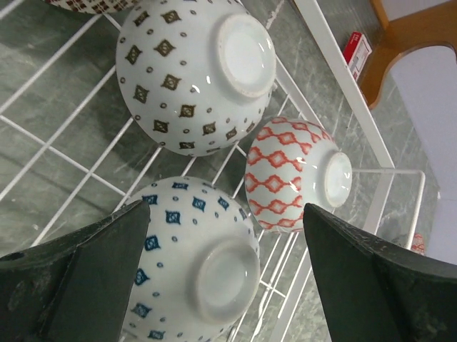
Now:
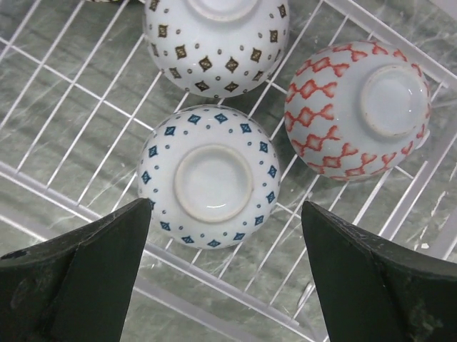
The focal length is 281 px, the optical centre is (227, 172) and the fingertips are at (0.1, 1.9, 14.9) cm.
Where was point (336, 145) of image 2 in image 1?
[297, 211]
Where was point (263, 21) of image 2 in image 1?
[263, 99]
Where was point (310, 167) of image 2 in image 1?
[260, 223]
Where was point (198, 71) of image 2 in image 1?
[196, 133]
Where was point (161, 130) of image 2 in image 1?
[158, 214]
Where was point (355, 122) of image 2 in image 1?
[316, 194]
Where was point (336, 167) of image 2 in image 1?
[288, 226]
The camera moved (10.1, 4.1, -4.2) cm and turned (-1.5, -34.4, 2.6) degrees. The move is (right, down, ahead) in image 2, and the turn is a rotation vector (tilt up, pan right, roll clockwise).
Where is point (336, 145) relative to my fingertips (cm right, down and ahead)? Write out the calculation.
In image 1: (297, 211)
Lens distortion: small
Without the rotation = (297, 211) rotated by (1.5, 34.4, -2.6) degrees = (545, 210)
Disparity in x = 545 - 336 = 209 px
Pixels from centre = 545 - 227 = 318 px
Depth = (focal length * move right - pixels from centre * move ahead) / disparity = (281 * 10.1 - 318 * (-4.2)) / 209 = (2838.1 - (-1335.6)) / 209 = 4173.7 / 209 = 20.0 cm
Right of the camera = (x - centre x) * depth / focal length = (336 - 227) * 20.0 / 281 = 7.8 cm
Down from the camera = (y - centre y) * depth / focal length = (145 - 172) * 20.0 / 281 = -1.9 cm
From the fingertips = (right, down, depth) - fingertips = (7.8, -1.9, 20.0) - (0.1, 1.9, 14.9) = (7.7, -3.8, 5.1) cm
Would the fingertips close on that exact spot? no
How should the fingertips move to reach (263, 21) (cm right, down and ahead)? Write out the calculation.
In image 1: (263, 99)
Lens distortion: small
Without the rotation = (263, 99) rotated by (1.5, 34.4, -2.6) degrees = (473, 59)
Disparity in x = 473 - 263 = 210 px
Pixels from centre = 473 - 227 = 246 px
Depth = (focal length * move right - pixels from centre * move ahead) / disparity = (281 * 10.1 - 246 * (-4.2)) / 210 = (2838.1 - (-1033.2)) / 210 = 3871.3 / 210 = 18.4 cm
Right of the camera = (x - centre x) * depth / focal length = (263 - 227) * 18.4 / 281 = 2.4 cm
Down from the camera = (y - centre y) * depth / focal length = (21 - 172) * 18.4 / 281 = -9.9 cm
From the fingertips = (right, down, depth) - fingertips = (2.4, -9.9, 18.4) - (0.1, 1.9, 14.9) = (2.3, -11.8, 3.5) cm
Would the fingertips close on that exact spot? no
